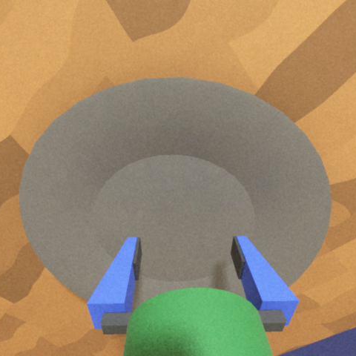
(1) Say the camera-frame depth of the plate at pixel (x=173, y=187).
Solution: Roughly 16 cm.
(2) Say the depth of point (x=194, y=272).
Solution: Roughly 20 cm.
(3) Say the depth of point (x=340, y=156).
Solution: Roughly 15 cm.
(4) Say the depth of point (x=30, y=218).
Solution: Roughly 16 cm.
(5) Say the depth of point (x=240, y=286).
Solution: Roughly 20 cm.
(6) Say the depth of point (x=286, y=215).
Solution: Roughly 16 cm.
